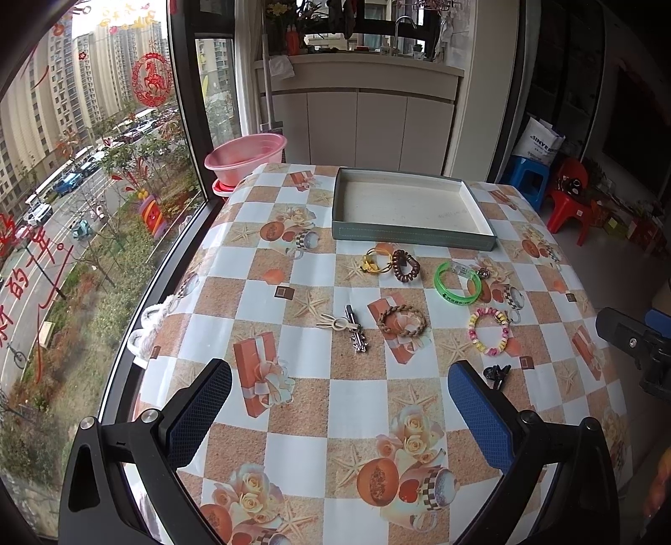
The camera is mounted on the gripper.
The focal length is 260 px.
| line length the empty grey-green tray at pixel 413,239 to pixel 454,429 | 295 mm. |
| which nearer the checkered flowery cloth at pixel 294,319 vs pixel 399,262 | The checkered flowery cloth at pixel 294,319. |
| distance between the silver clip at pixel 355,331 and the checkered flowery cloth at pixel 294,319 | 78 mm. |
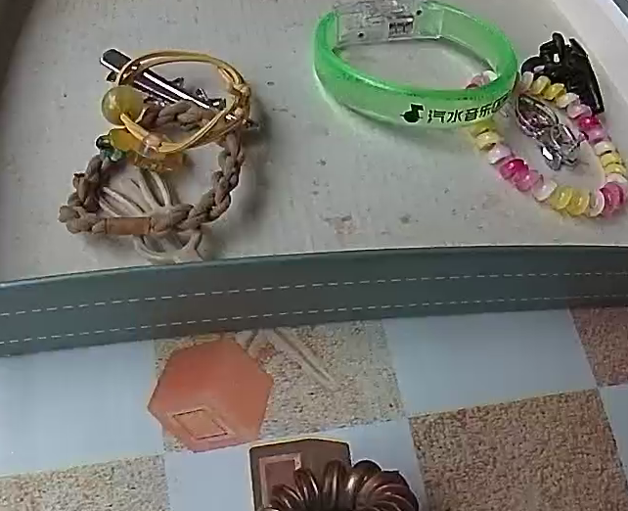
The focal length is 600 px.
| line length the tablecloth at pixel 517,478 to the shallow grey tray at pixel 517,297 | 52 mm. |
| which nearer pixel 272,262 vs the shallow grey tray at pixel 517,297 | Pixel 272,262. |
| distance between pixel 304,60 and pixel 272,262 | 124 mm. |
